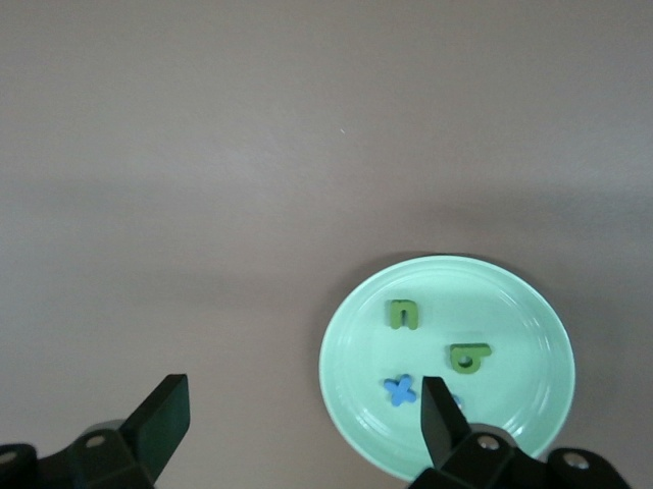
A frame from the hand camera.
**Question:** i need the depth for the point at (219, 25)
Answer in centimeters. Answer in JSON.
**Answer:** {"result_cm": 32.9}

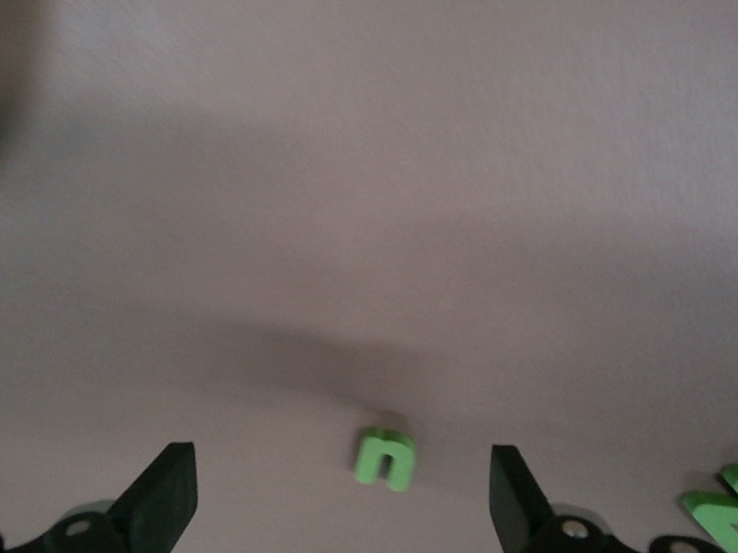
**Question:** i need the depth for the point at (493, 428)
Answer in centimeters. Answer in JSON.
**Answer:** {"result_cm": 21.3}

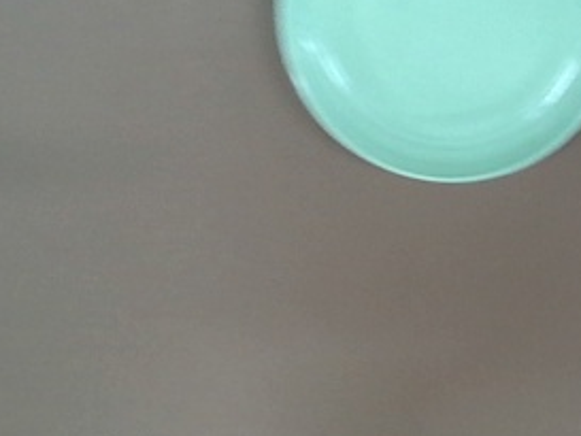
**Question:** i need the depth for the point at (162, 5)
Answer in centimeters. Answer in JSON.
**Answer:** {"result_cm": 52.4}

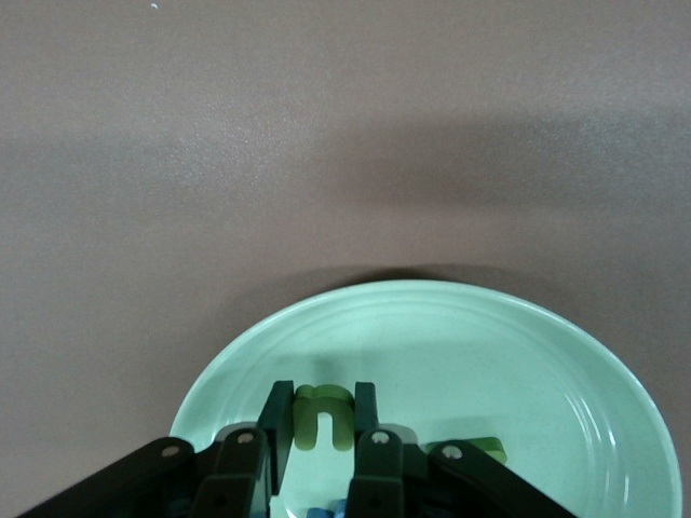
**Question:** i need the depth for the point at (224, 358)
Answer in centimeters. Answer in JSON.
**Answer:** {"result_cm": 15.2}

